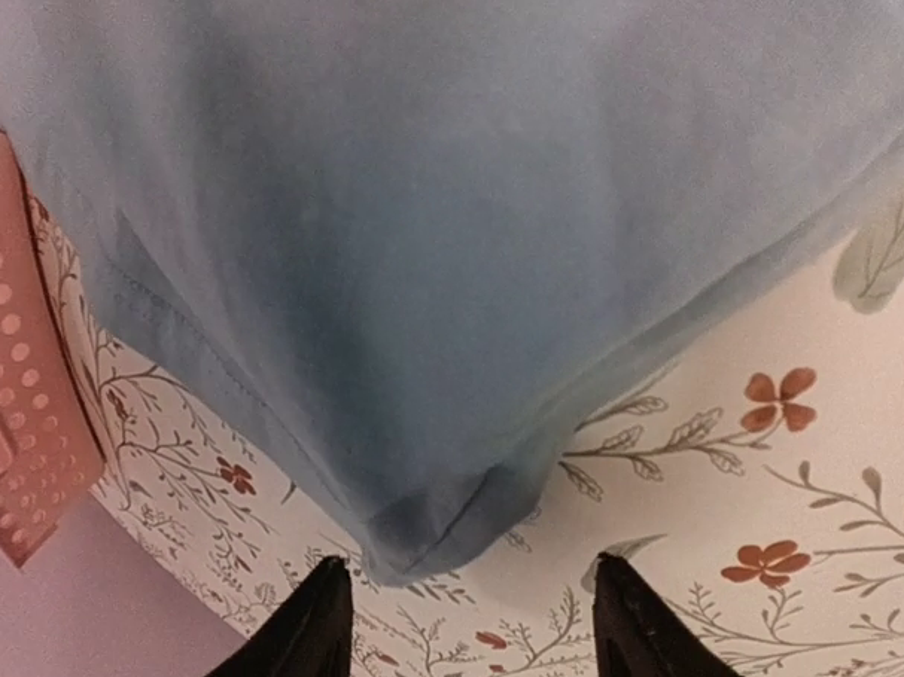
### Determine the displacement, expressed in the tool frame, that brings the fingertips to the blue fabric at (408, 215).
left 1.1 centimeters / up 6.8 centimeters / forward 2.0 centimeters

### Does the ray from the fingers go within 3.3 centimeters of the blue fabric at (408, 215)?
no

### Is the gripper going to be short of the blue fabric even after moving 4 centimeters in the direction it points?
no

